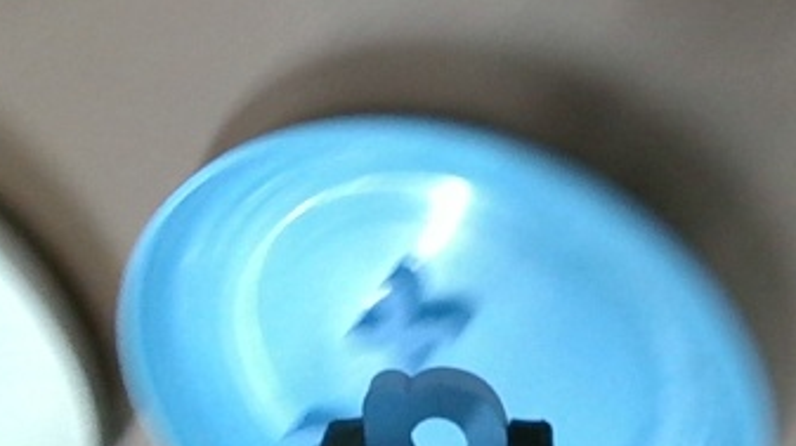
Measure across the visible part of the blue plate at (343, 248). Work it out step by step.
Actual size ~ 18.5 cm
Opposite edges: (124, 294), (764, 369)
Apparent size = sqrt((764 - 124)**2 + (369 - 294)**2) = 644 px
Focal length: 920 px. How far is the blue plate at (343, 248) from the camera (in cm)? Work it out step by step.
Distance from the camera = focal length * actual size / apparent size = 920 * 18.5 / 644 = 26.4 cm
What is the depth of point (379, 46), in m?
0.236
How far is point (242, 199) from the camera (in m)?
0.259
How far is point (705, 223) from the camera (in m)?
0.235
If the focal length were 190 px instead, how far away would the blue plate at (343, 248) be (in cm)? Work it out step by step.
Distance from the camera = focal length * actual size / apparent size = 190 * 18.5 / 644 = 5.5 cm
